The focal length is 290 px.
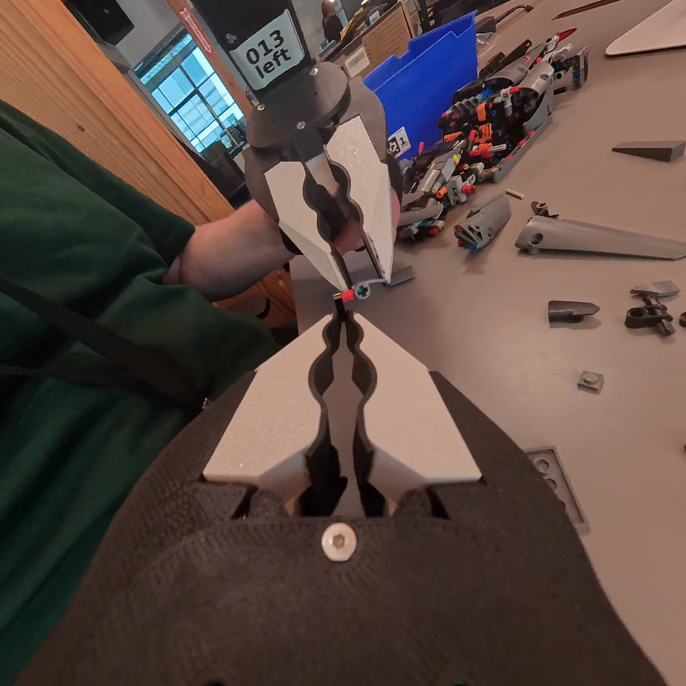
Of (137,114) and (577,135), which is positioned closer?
(577,135)

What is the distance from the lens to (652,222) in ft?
0.576

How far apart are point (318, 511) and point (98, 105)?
747 mm

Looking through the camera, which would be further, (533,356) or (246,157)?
(246,157)

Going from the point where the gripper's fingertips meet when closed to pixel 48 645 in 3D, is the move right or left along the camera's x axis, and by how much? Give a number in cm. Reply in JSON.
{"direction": "left", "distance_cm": 4.3}

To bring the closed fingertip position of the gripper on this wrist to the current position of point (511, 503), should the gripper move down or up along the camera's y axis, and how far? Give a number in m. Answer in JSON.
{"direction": "down", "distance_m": 0.048}

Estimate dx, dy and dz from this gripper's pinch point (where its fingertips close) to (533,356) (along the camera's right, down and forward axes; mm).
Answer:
(108, 23, 11)

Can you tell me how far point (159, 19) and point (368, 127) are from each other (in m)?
6.369

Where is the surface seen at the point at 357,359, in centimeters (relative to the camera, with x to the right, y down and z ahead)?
(0.5, 0.6, 10.5)

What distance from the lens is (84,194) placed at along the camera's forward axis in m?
0.235

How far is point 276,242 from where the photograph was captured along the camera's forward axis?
1.051 ft

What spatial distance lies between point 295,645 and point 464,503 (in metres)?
0.038

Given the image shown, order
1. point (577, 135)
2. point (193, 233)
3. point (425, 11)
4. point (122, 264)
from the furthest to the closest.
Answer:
point (425, 11) > point (193, 233) > point (577, 135) > point (122, 264)

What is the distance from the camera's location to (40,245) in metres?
0.190

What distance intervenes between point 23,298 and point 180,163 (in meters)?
0.616

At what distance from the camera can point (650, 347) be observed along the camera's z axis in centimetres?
13.7

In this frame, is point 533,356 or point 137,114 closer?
point 533,356

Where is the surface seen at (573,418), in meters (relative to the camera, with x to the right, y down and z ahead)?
(0.109, 0.036, 0.136)

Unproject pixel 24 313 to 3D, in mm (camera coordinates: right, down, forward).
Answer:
(-184, -17, 166)

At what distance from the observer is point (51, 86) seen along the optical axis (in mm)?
479

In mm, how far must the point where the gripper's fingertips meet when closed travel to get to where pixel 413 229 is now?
169

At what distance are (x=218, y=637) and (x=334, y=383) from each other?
0.635 feet

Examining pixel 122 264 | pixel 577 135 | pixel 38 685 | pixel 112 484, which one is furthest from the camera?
pixel 577 135

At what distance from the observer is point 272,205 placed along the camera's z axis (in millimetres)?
171

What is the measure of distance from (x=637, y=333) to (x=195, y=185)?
0.772m

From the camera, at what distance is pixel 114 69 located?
0.552 m

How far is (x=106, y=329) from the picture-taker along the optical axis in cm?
19.0
